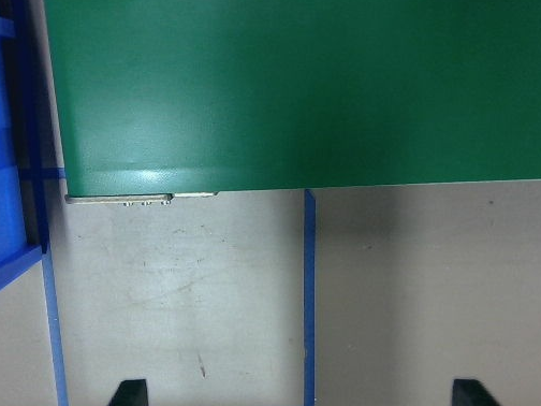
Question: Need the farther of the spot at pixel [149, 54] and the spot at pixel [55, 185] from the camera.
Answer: spot at pixel [55, 185]

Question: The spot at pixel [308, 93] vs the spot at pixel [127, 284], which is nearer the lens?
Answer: spot at pixel [308, 93]

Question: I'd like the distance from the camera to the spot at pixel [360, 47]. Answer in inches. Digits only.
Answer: 13.7

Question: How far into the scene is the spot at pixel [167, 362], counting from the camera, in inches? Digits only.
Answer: 18.5

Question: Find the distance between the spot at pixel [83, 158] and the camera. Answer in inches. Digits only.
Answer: 14.3

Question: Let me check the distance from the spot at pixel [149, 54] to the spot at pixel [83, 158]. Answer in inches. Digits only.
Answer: 3.5

